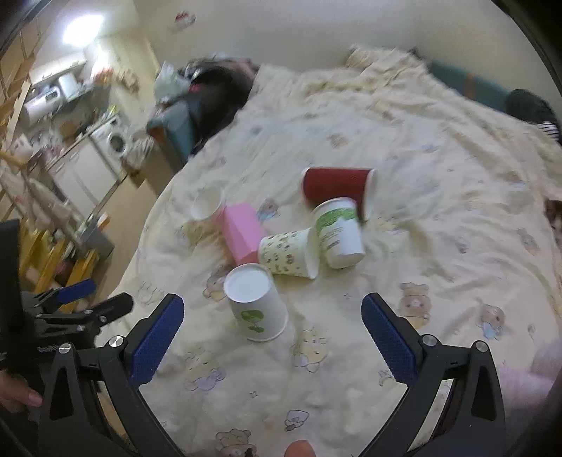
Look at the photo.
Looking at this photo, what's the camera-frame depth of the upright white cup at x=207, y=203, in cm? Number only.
37.0
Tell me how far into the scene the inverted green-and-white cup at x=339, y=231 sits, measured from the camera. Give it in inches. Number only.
10.9
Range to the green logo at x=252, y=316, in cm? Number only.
21.6
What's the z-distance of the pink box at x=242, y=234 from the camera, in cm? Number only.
31.8
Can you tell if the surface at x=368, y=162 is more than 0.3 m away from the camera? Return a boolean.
True
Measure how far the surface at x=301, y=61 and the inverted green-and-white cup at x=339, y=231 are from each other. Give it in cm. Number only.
159.9
